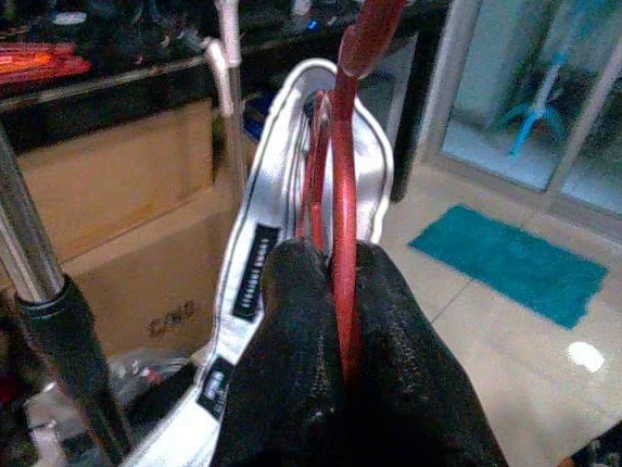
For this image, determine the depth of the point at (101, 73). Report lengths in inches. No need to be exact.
24 in.
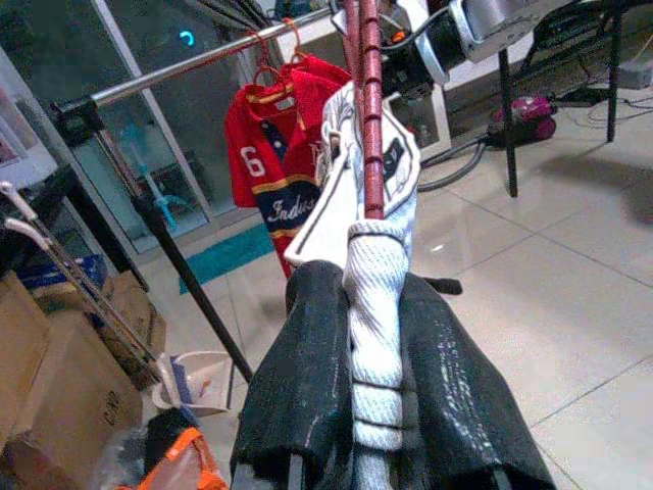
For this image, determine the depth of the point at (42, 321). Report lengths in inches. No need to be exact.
42 in.
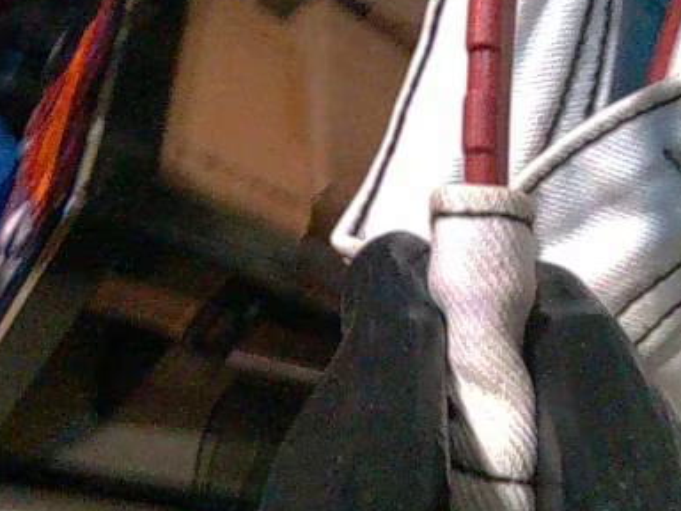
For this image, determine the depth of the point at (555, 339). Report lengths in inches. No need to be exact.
3 in.
